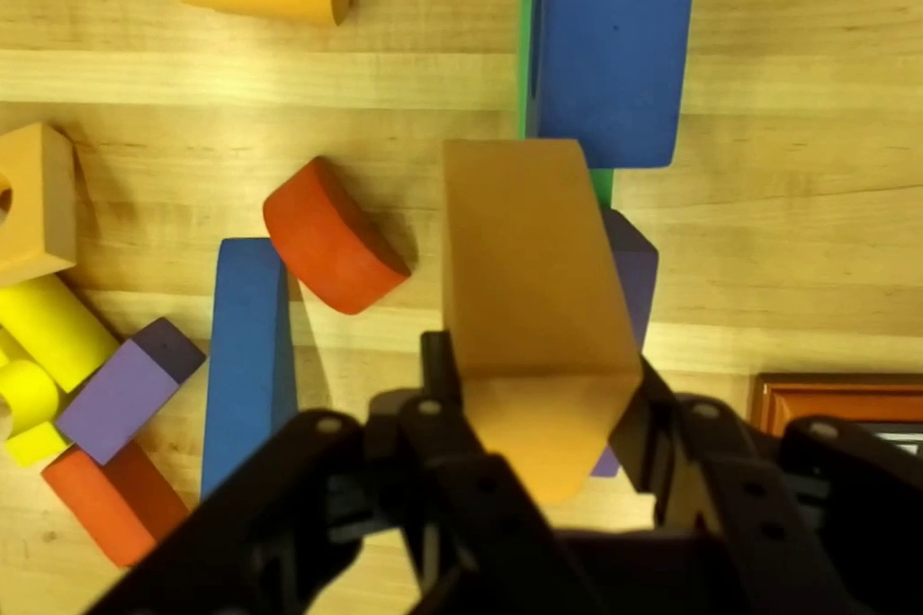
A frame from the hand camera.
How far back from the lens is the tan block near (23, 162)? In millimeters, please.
The depth is 332 millimetres.
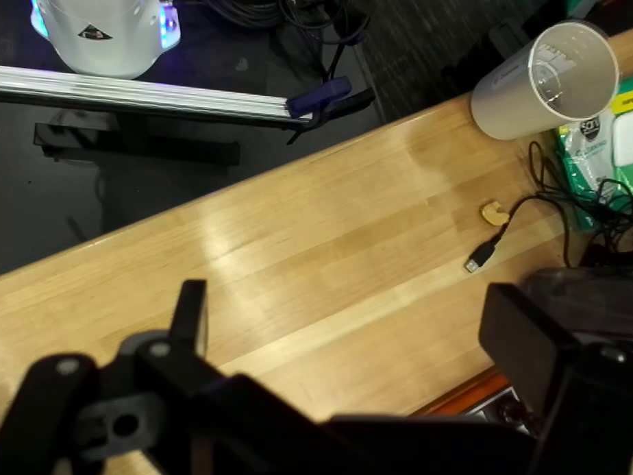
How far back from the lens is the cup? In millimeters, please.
The depth is 563 millimetres.
